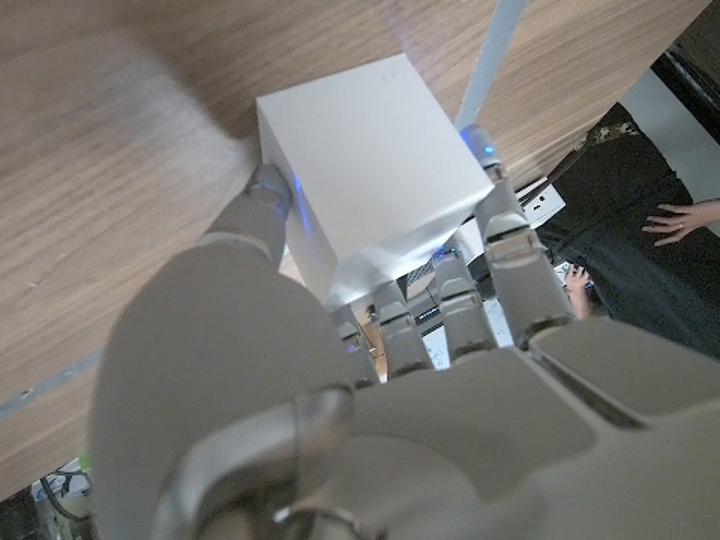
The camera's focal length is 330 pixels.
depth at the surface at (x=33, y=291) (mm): 137
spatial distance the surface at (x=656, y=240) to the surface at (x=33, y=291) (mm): 1455
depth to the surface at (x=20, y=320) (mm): 147
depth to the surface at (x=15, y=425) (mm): 242
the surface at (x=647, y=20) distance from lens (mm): 242
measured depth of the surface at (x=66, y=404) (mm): 260
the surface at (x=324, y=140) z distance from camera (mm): 116
